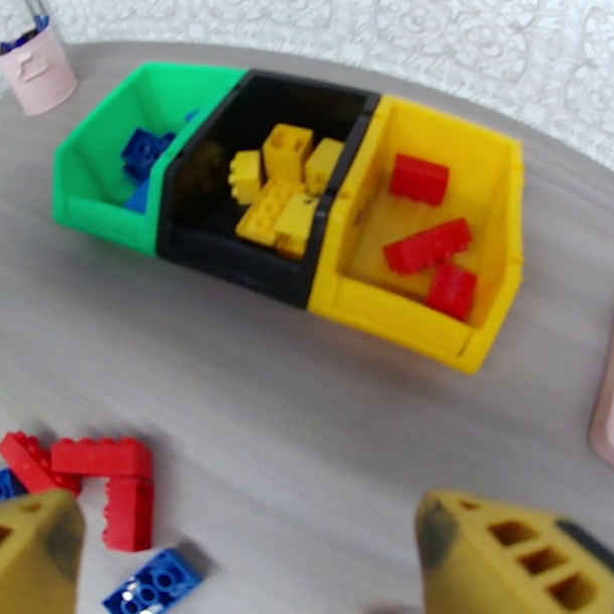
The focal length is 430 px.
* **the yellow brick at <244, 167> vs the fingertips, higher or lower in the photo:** higher
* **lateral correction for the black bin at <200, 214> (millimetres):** left 45
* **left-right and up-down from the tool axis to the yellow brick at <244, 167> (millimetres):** left 10; up 37
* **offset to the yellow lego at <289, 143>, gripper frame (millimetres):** right 27; up 56; forward 298
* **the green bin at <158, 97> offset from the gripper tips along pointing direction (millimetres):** 391
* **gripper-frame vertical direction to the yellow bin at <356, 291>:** down
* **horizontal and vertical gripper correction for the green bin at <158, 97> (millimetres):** left 102; up 104
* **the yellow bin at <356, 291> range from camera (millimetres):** 255
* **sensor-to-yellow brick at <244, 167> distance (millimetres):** 329
